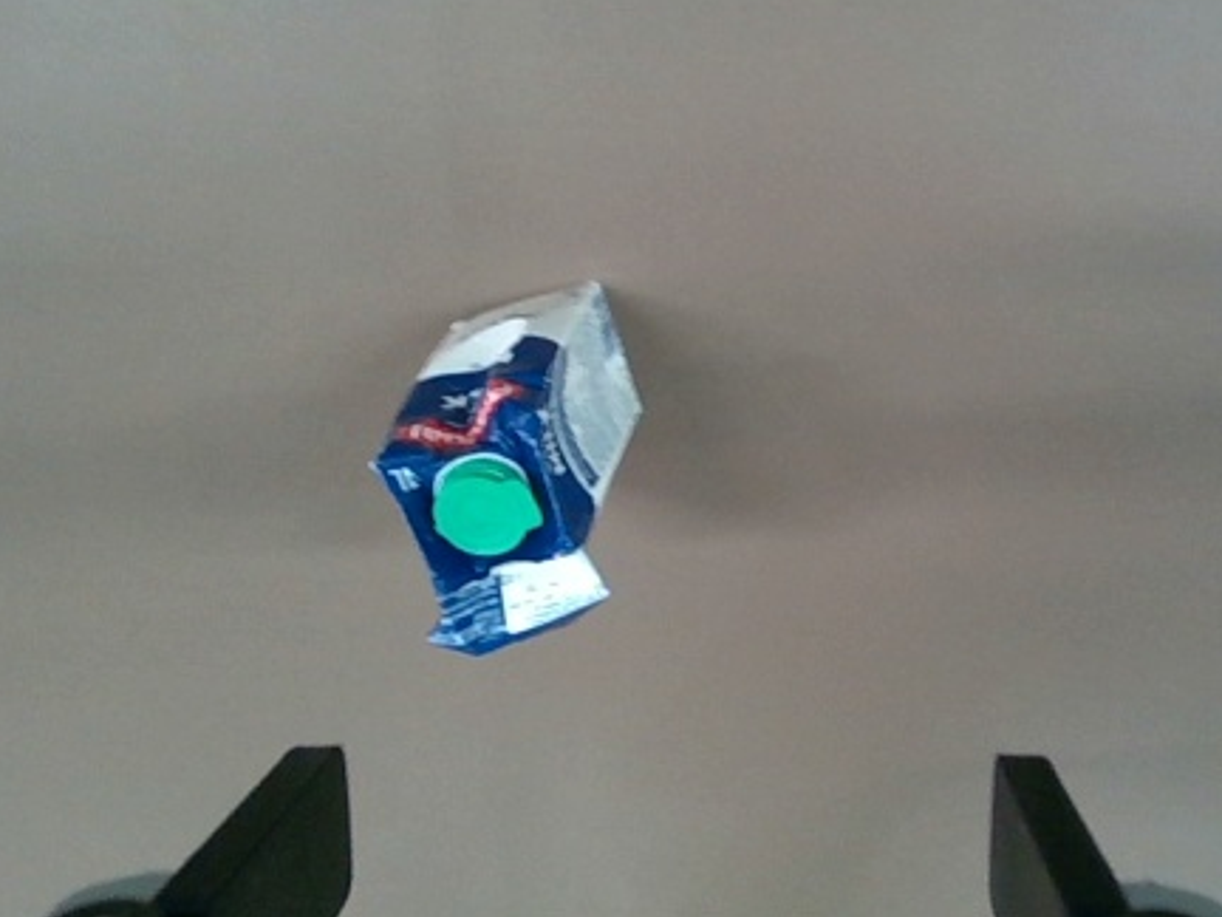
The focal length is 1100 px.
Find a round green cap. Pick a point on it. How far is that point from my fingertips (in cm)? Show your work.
Where the fingertips would meet: at (681, 782), depth ≈ 16.4 cm
Round green cap: at (485, 508), depth ≈ 35.8 cm
Forward = object depth − fingertip depth = 35.8 − 16.4 = 19.4 cm
Right of the fingertips ≈ -7.7 cm
Down from the fingertips ≈ -1.9 cm
Distance = √(forward² + right² + down²) = √(19.4² + (-7.7)² + (-1.9)²) = 21.0 cm
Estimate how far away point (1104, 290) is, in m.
0.544
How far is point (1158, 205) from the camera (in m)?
0.532
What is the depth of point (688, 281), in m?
0.535
